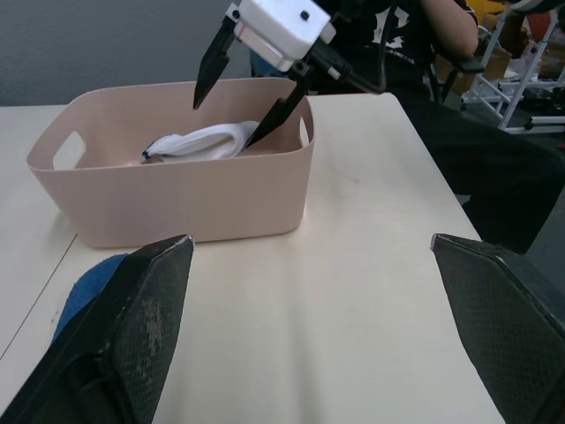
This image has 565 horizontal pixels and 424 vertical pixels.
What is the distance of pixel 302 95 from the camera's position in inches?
13.09

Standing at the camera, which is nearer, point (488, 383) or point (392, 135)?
point (488, 383)

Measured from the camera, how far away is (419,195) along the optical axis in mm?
375

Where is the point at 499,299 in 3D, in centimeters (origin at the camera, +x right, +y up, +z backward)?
(4.4, -1.8, -7.0)

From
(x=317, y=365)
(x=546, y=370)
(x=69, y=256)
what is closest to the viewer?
(x=546, y=370)

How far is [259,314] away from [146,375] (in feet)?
0.703

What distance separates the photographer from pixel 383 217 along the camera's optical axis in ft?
1.146

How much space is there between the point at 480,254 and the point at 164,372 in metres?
0.074

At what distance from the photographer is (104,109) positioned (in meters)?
0.381

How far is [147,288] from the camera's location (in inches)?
2.65

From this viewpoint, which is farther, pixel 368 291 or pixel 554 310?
pixel 368 291

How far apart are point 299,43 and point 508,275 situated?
16.3 cm

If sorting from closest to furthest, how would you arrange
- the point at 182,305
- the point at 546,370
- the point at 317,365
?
the point at 546,370, the point at 182,305, the point at 317,365

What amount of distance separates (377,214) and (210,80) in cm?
20.3

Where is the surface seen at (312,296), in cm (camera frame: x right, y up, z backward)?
(2.5, -6.9, -28.4)

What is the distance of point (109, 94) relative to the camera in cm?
37.3

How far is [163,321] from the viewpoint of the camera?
0.245ft

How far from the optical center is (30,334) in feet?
0.894

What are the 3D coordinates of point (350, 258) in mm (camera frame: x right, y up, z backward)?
(60, -42, -312)

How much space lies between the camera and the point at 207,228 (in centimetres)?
30.0

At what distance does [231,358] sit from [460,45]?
101.6cm

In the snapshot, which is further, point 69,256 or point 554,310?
point 69,256
